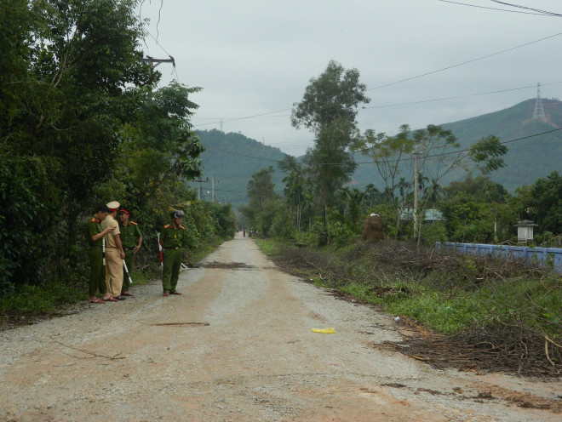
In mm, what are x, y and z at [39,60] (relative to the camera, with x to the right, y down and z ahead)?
(-5261, -3275, 11164)

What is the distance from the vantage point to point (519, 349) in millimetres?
6191

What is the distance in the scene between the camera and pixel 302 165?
155 ft

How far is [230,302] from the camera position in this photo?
10500mm

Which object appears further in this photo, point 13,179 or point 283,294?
point 283,294

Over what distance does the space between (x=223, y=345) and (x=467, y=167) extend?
75.0 ft

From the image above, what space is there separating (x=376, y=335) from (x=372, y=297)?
450 centimetres

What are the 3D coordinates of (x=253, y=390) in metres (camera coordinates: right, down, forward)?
(-0.25, 1.59, 4.55)

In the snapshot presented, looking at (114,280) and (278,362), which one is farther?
(114,280)

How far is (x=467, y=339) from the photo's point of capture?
6.76 meters

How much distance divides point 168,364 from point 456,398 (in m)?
2.83

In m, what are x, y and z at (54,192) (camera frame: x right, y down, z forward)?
(-4.25, -0.34, 9.59)

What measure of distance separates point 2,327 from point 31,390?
342cm

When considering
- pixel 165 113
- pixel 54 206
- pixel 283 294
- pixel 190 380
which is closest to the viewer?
pixel 190 380

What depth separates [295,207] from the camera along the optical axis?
64625mm

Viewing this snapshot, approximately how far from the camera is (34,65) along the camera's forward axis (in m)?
11.1

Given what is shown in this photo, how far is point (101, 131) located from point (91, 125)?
0.78 ft

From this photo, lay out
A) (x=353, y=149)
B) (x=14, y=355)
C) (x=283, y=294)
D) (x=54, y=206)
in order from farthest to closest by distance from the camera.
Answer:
(x=353, y=149) > (x=283, y=294) > (x=54, y=206) > (x=14, y=355)

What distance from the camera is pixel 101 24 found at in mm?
11297

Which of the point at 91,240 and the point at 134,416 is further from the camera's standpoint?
the point at 91,240

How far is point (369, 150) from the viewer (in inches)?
1239

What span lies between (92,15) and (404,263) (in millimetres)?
10668

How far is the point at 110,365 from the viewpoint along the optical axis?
5246 mm
